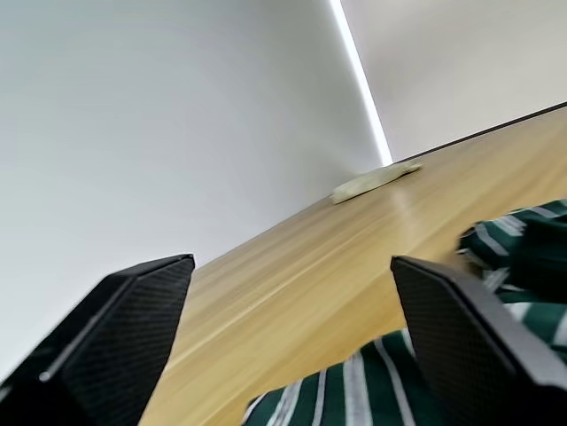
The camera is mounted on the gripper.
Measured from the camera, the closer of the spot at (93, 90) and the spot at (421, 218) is the spot at (421, 218).
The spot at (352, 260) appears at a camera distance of 33 centimeters.
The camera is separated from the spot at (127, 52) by 57 centimeters.
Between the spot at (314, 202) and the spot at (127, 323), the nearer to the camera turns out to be the spot at (127, 323).
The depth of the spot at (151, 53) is 59 centimeters.
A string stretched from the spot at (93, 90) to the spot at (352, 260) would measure 60 centimeters.
